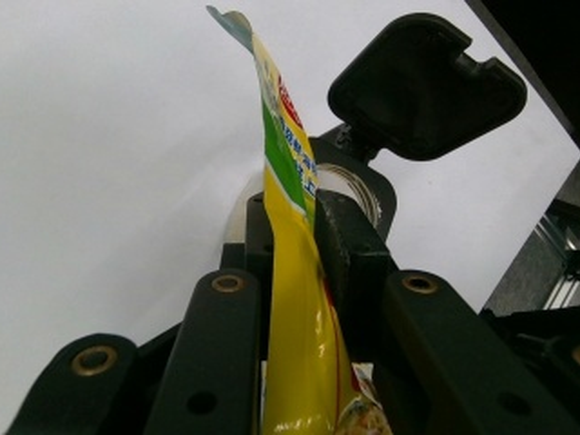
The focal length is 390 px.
**Question:** Measure how far the point at [463, 267] and the point at [96, 328] are from each other. I need it in inches. Round it. Answer in a sentence.
**Answer:** The straight-line distance between the point at [463, 267] and the point at [96, 328] is 12 in.

**Question:** Can you measure the point at [33, 77] to the point at [517, 178] in inches? Round it. Reply in plain English.
**Answer:** Straight-line distance, the point at [33, 77] to the point at [517, 178]: 17 in.

**Question:** Find the difference in distance from the camera, the point at [55, 33] versus the point at [410, 303]. I need it in inches. Round it. Answer in a sentence.
**Answer:** From the camera, the point at [55, 33] is more distant than the point at [410, 303] by 7 in.

**Question:** What's the spatial distance between the point at [410, 303] and the point at [513, 299] in inches? Round it. Answer in a sentence.
**Answer:** The Euclidean distance from the point at [410, 303] to the point at [513, 299] measures 59 in.

